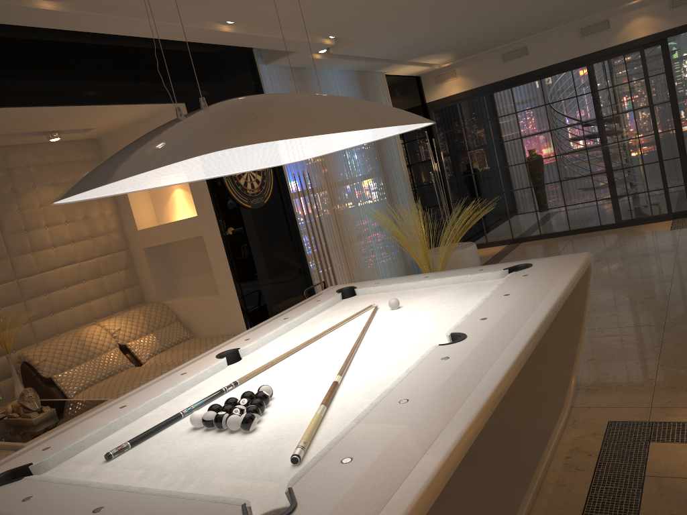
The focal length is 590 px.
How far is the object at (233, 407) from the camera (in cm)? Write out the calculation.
Edges: (190, 423), (272, 392)
Actual size ~ 29.5 cm
Size in pixels = sqrt((272 - 190)**2 + (423 - 392)**2) = 88 px
Distance = focal length * actual size / size in pixels = 590 * 29.5 / 88 = 197.8 cm
